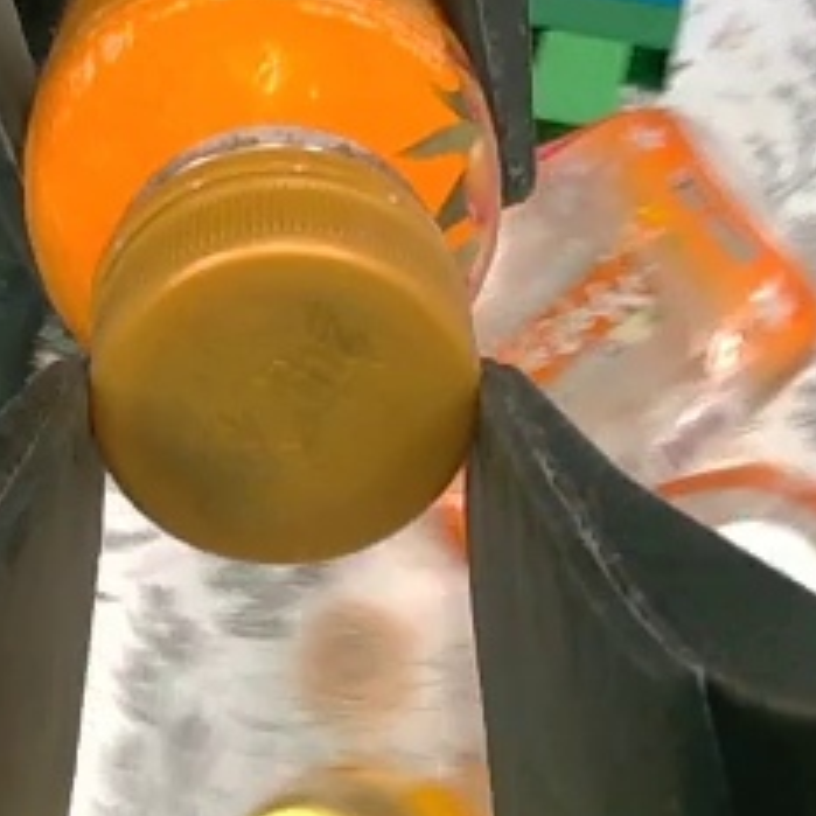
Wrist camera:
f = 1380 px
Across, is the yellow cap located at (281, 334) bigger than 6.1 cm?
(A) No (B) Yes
(A)
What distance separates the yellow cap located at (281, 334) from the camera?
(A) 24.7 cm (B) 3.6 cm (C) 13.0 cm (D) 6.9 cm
(C)
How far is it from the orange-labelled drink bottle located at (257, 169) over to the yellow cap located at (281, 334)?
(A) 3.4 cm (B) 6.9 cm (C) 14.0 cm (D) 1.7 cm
(D)
